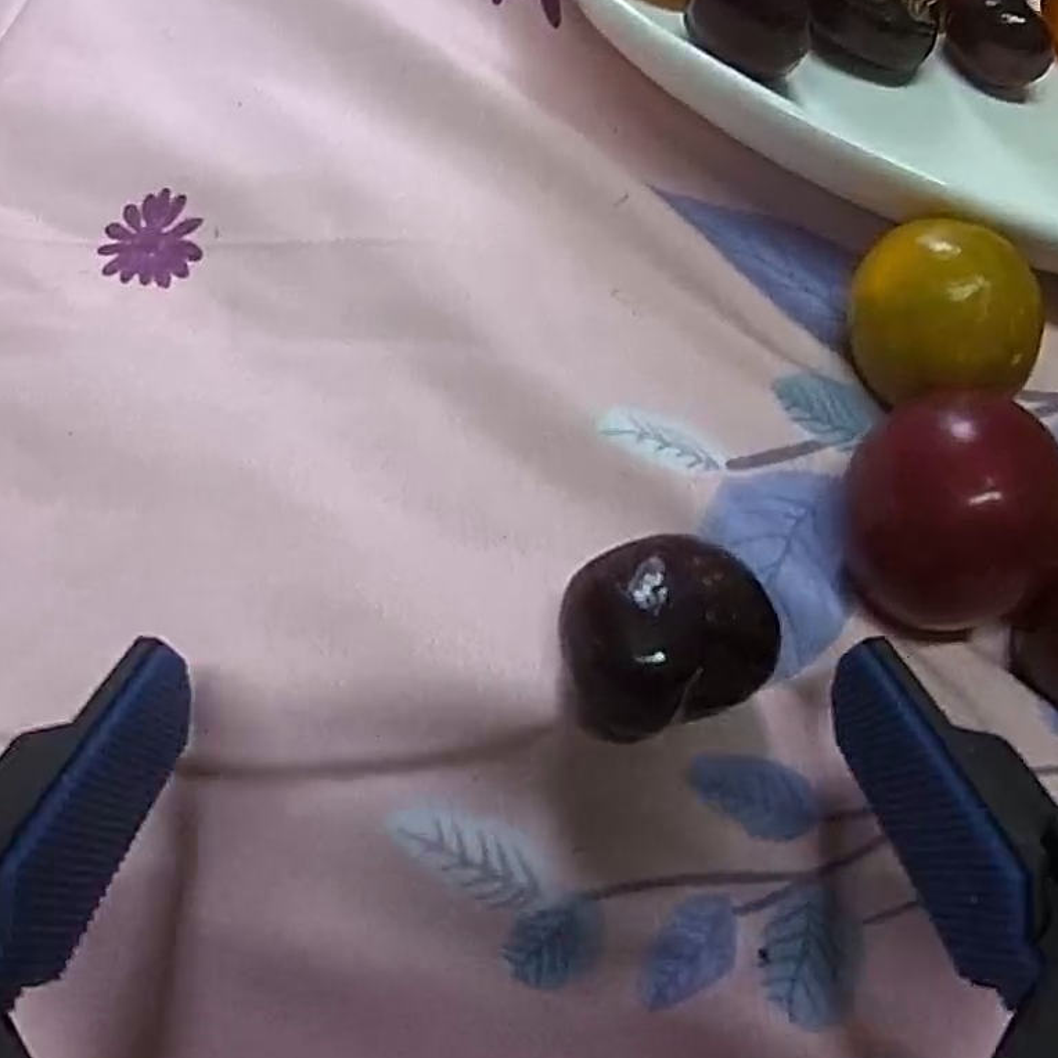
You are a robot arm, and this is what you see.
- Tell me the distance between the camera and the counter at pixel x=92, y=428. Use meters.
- 0.149 meters
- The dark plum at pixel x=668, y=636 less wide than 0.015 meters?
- no
